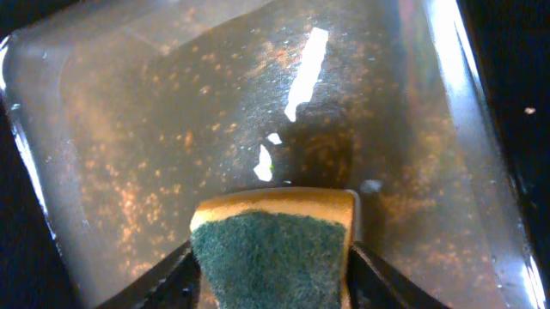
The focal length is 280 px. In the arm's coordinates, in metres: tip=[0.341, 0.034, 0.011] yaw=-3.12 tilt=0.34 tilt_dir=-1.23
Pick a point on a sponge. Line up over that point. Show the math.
Sponge: pixel (274, 252)
Where the gripper would land: (271, 255)
Gap right in the image ≈ 0.002 m
Gap up in the image ≈ 0.006 m
Image right, in the arm's axes = (cos(yaw), sin(yaw)) = (cos(-3.12), sin(-3.12)) = (-1.000, -0.022)
Image up, in the arm's axes = (-sin(yaw), cos(yaw)) = (0.022, -1.000)
Move = gap right × image right + gap up × image up = 0.002 × (-1.000, -0.022) + 0.006 × (0.022, -1.000) = (-0.002, -0.006) m
Goal = tip + move = (0.341, 0.034) + (-0.002, -0.006) = (0.339, 0.028) m
Length of the move = √((-0.002)² + (-0.006)²) = 0.006 m
Lined up before moving (within 0.02 m)? 0.006 < 0.02, so yes
